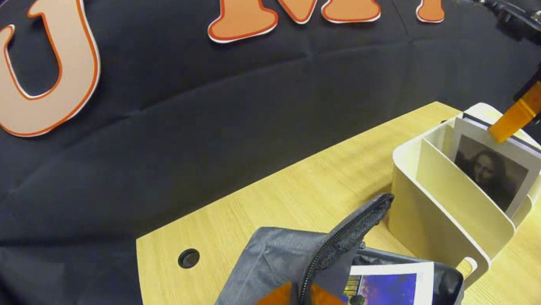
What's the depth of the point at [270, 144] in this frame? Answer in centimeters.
Approximately 59.5 centimeters
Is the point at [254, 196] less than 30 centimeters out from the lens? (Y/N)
N
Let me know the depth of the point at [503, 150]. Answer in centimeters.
Approximately 25.5 centimeters
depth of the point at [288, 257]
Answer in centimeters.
Approximately 40.0 centimeters
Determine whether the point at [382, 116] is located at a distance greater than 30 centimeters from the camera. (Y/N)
Y
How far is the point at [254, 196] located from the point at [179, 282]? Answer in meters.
Approximately 0.302 meters
